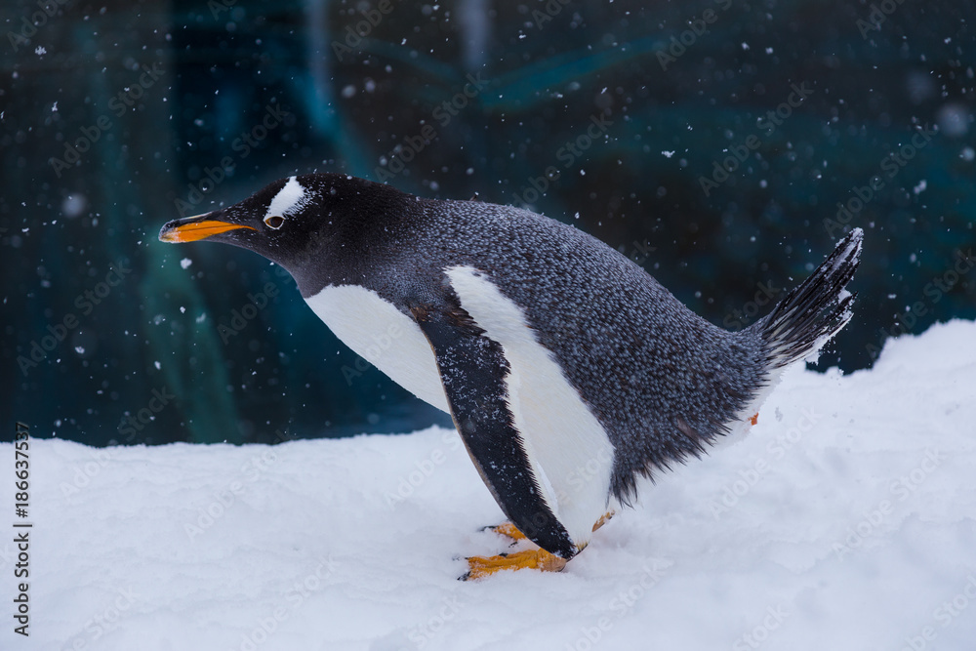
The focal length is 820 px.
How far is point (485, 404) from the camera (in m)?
0.659
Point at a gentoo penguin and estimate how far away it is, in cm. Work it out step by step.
Pixel: (530, 340)
Endpoints: (169, 223), (750, 418)
Span in pixels = sqrt((750 - 169)**2 + (418 - 223)**2) = 613 px
Real span ~ 55.0 cm
Depth = focal length * real span / span in pixels = 820 * 55.0 / 613 = 73.6 cm
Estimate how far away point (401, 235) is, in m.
0.754
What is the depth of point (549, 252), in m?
0.739
